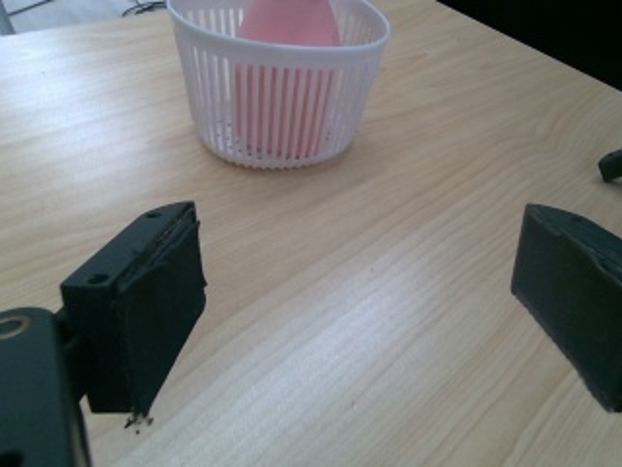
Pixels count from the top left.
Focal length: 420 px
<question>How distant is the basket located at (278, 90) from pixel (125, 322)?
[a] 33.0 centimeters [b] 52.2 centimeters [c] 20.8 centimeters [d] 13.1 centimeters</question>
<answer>c</answer>
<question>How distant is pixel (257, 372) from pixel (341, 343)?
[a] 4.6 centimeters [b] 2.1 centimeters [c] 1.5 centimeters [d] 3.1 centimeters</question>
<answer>a</answer>
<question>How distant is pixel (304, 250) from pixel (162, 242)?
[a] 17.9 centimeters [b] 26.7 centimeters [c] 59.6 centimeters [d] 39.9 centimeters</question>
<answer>a</answer>
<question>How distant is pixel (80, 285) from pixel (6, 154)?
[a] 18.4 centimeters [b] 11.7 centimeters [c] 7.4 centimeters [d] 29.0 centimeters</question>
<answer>d</answer>
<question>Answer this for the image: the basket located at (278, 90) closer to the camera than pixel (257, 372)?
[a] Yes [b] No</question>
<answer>b</answer>
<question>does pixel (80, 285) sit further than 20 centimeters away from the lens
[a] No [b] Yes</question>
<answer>a</answer>
